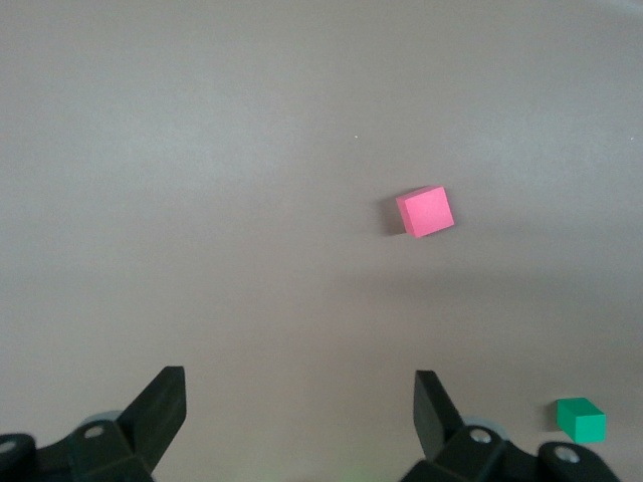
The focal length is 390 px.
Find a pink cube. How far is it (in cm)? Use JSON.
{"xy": [425, 210], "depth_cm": 56.1}
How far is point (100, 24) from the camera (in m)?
0.565
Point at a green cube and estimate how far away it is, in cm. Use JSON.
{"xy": [581, 421], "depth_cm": 63.0}
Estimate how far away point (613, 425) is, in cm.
68.9
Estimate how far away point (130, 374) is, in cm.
66.0
